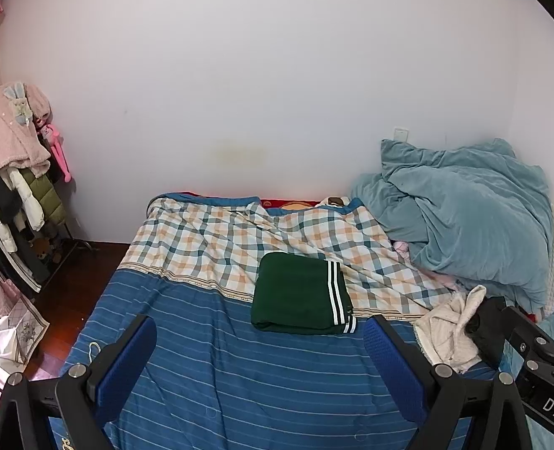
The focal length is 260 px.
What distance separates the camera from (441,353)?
606 mm

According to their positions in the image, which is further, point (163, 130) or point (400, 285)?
point (163, 130)

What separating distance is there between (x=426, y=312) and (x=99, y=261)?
1831mm

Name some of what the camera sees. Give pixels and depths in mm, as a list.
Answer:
- bed [257,410]: 530 mm

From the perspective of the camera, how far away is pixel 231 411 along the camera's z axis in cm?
52.0

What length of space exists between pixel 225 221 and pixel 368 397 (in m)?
0.887

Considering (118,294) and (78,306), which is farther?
(78,306)

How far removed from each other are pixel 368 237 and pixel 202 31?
1104mm

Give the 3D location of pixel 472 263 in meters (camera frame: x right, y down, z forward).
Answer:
(0.654, 0.114, 0.660)

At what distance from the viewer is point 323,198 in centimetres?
127.7

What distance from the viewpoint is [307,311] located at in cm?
72.0

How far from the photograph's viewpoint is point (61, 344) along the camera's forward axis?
895mm

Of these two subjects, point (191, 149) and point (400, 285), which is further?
point (191, 149)

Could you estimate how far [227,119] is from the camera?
1080 millimetres

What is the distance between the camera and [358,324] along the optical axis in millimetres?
738

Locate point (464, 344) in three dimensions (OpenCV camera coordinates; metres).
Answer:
(0.583, 0.347, 0.562)

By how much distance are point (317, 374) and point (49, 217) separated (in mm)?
1514

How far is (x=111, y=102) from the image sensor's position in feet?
3.264
